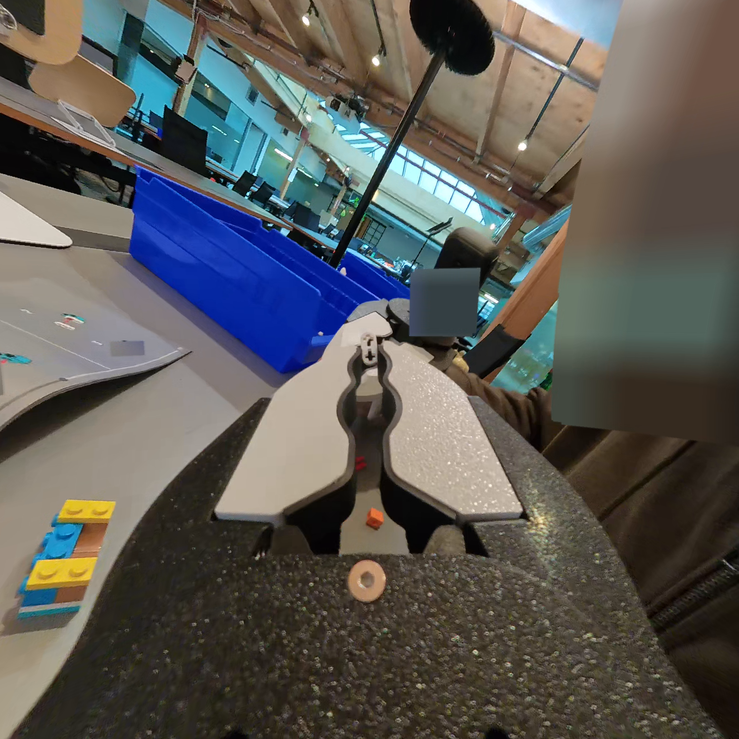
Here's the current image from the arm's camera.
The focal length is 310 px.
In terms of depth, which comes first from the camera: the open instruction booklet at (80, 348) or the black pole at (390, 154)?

open instruction booklet

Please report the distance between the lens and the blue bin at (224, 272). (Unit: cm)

33.8

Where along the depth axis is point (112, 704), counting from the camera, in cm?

3.8

